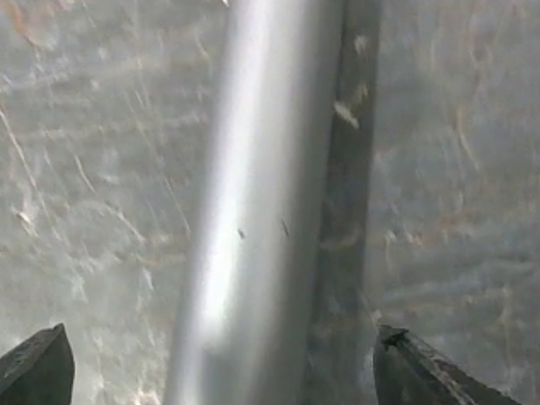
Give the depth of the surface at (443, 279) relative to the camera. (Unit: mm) Maybe 192 millimeters.
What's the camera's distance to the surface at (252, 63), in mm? Estimated at 186 millimeters.
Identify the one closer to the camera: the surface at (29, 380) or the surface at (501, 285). Closer: the surface at (29, 380)
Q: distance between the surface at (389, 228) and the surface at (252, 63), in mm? It comes to 56 millimeters.
